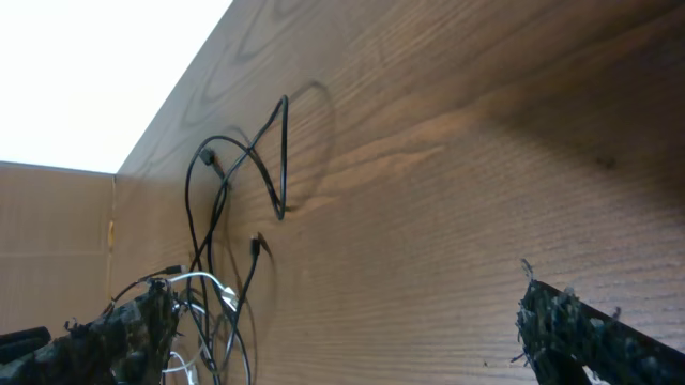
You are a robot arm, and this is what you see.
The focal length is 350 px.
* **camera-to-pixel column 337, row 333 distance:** 27.9 centimetres.
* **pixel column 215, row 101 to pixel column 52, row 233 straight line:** 65.8 centimetres.
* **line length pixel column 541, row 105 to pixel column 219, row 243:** 38.7 centimetres.
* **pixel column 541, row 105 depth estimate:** 18.6 centimetres.
